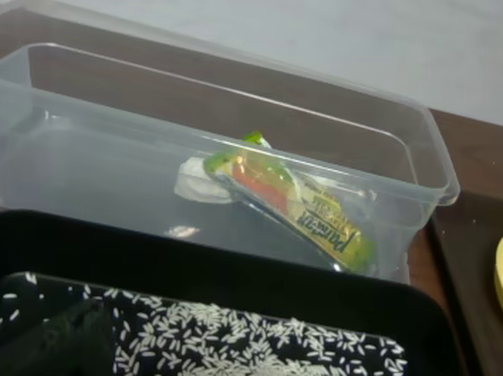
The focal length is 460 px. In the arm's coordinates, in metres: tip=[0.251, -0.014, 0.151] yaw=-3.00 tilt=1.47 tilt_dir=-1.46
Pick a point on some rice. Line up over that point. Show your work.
Rice: at (277, 341)
Going straight down, the gripper lands: below the image
Error right in the image ≈ 0.029 m
Error up in the image ≈ 0.109 m
Image right, in the arm's axes = (cos(yaw), sin(yaw)) = (cos(-3.00), sin(-3.00)) = (-0.990, -0.141)
Image up, in the arm's axes = (-sin(yaw), cos(yaw)) = (0.141, -0.990)
Move = error right × image right + error up × image up = 0.029 × (-0.990, -0.141) + 0.109 × (0.141, -0.990) = (-0.013, -0.112) m
Target = tip + move = (0.251, -0.014) + (-0.013, -0.112) = (0.238, -0.126) m
Distance to move = √((-0.013)² + (-0.112)²) = 0.113 m
Lined up already (within 0.02 m)? 0.113 ≥ 0.02, so no
